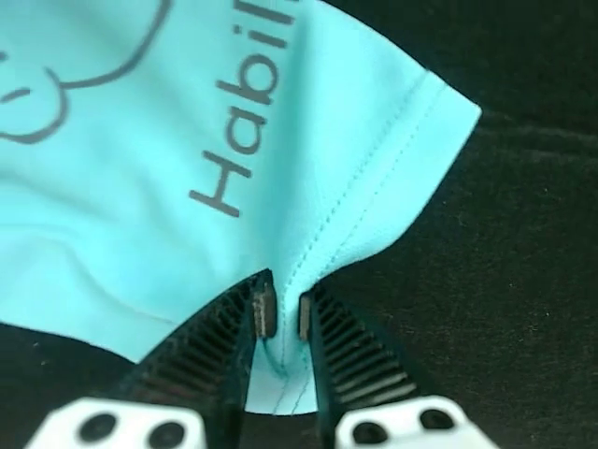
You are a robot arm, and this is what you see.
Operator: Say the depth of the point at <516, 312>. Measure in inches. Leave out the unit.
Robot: 7.1
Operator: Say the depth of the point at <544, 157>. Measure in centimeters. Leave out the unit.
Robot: 15.4
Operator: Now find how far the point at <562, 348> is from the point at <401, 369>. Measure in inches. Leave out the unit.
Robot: 5.5
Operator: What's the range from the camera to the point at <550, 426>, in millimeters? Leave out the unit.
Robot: 206
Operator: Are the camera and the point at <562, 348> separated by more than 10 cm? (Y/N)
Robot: Y
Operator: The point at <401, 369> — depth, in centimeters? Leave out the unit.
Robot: 9.0
